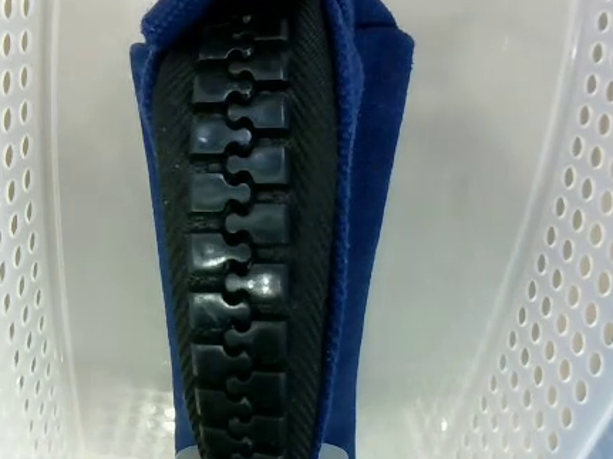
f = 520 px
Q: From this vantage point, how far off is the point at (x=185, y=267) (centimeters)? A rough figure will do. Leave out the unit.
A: 7
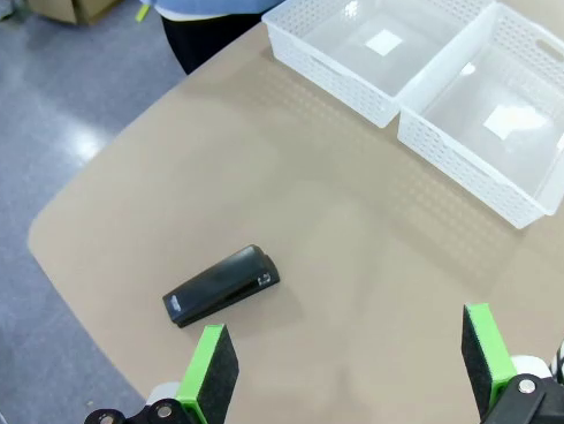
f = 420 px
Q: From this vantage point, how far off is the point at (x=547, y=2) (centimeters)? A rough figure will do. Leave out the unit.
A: 63
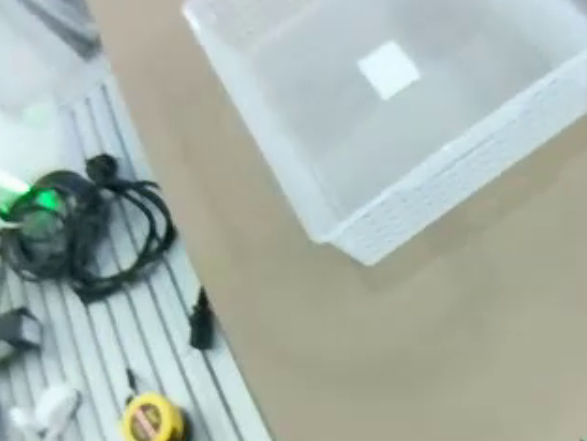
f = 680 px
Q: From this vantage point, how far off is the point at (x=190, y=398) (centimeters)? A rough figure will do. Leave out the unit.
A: 66
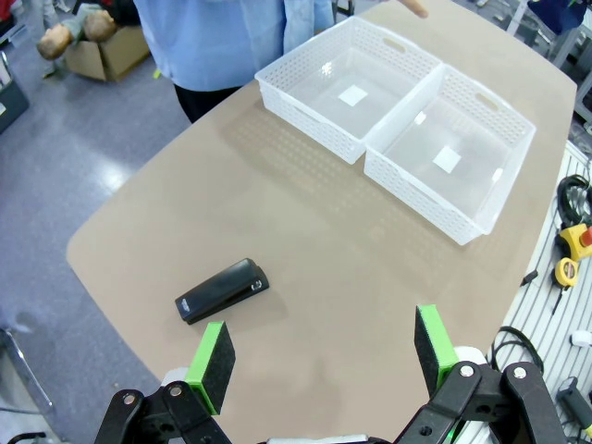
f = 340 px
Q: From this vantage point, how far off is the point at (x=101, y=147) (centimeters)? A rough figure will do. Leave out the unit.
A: 170
